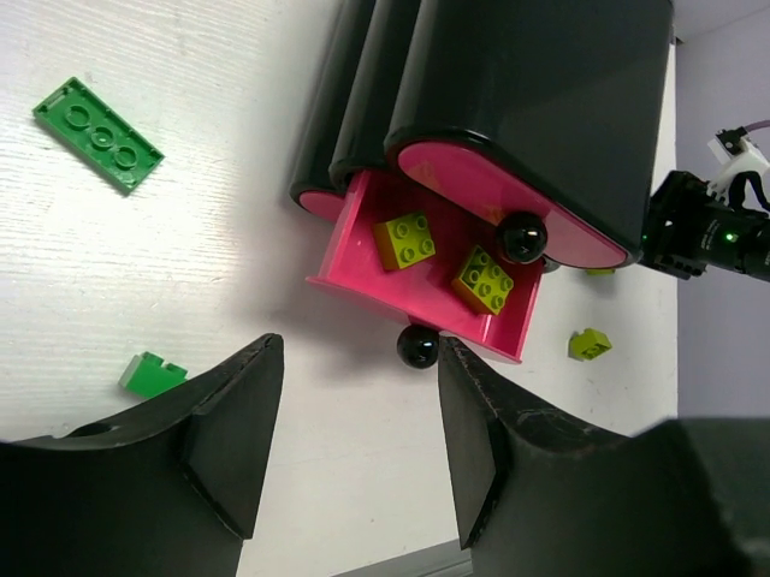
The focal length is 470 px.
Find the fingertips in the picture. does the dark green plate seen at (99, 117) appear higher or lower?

higher

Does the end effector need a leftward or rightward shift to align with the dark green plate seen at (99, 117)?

left

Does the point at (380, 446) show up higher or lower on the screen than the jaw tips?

lower

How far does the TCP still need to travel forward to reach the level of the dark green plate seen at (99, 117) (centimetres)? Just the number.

17.8

